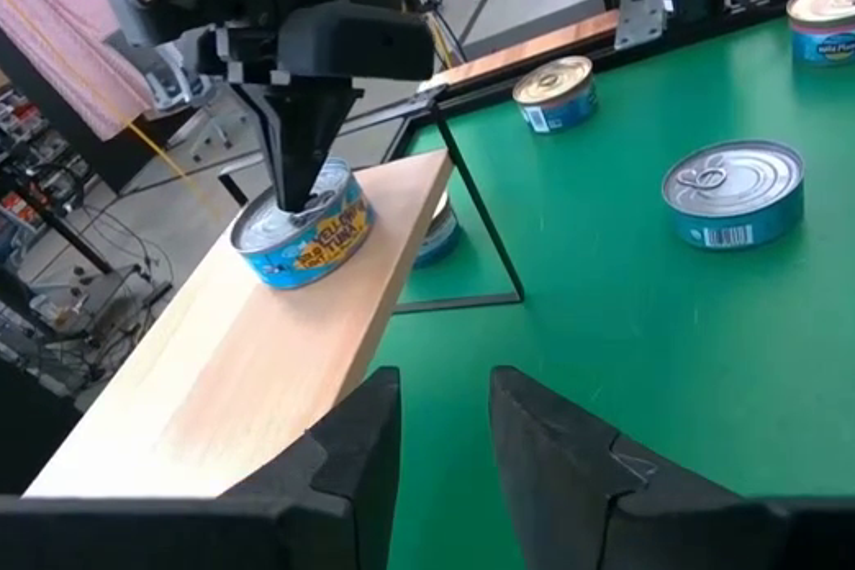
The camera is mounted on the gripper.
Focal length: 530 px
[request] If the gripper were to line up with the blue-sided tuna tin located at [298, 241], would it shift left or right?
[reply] left
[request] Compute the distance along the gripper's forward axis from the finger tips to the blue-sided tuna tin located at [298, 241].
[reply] approximately 0.186 m
